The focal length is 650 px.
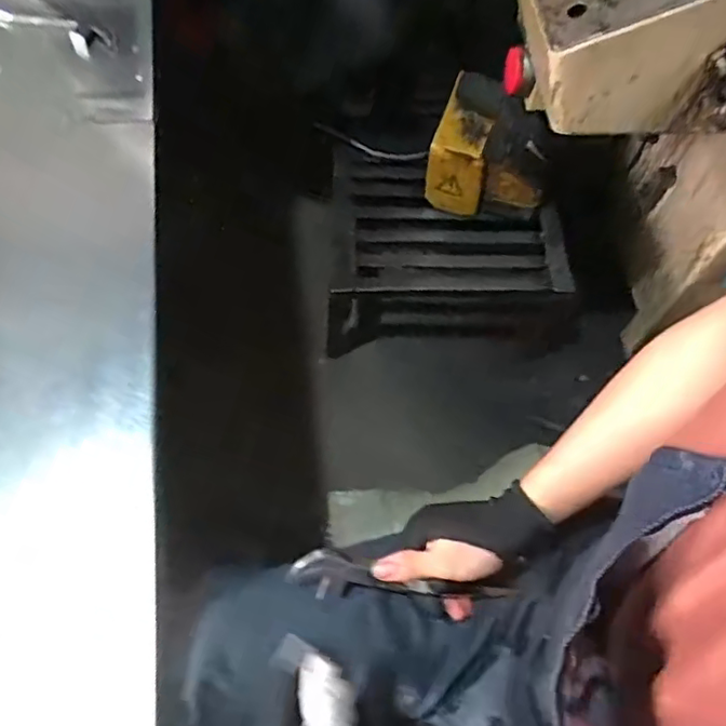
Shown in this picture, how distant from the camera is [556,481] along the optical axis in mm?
487

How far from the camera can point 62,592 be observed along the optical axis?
21.36 inches

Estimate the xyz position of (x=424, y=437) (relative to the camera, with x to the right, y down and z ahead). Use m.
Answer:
(0.145, 0.178, 1.542)

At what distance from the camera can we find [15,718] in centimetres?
49.8

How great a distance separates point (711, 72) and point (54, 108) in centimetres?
77.1

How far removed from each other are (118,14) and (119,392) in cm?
63.2

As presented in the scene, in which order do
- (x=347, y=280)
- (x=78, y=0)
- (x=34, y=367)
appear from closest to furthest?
(x=34, y=367) → (x=78, y=0) → (x=347, y=280)

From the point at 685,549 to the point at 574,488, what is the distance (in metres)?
0.184

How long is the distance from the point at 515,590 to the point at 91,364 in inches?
17.01

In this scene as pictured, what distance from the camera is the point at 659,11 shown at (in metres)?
0.728

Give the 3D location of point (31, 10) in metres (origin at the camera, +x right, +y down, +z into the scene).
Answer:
(-0.402, -0.427, 0.795)

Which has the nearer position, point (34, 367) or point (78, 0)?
point (34, 367)

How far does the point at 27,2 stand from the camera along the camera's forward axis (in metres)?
0.792

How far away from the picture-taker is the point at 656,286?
1.383 meters

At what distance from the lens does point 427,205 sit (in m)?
1.308

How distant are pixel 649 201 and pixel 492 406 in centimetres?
55.5

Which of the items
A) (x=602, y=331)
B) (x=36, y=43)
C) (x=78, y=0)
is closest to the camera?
(x=36, y=43)

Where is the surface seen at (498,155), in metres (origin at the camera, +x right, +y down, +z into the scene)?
(0.255, -0.391, 1.232)

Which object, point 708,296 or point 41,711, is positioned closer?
point 41,711

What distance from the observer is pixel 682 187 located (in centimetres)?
122.8

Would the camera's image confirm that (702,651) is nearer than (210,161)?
Yes

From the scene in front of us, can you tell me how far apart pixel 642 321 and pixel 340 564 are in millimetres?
1124

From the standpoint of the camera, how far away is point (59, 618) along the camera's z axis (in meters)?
0.535
